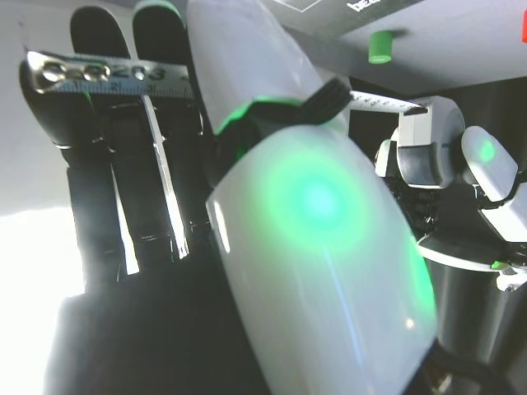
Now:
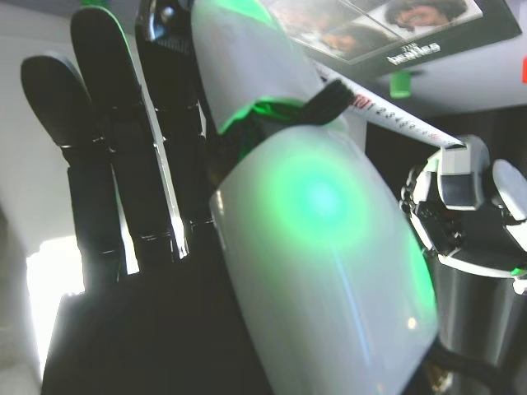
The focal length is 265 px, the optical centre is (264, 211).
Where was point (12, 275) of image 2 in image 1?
out of view
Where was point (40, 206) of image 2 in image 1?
out of view
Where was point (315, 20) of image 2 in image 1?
out of view
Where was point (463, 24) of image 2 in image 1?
out of view
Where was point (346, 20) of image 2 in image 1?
out of view
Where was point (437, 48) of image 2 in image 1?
out of view
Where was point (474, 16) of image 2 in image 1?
out of view
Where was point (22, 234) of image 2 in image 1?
out of view
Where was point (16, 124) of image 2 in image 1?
out of view
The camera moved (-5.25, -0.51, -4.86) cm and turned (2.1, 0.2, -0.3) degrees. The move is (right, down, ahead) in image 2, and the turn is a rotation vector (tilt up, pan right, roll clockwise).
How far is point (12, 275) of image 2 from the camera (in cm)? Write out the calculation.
In image 1: out of view, so can't triangulate
Estimated depth ≈ 24.9 cm
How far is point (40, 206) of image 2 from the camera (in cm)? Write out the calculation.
In image 1: out of view, so can't triangulate
Estimated depth ≈ 25.2 cm
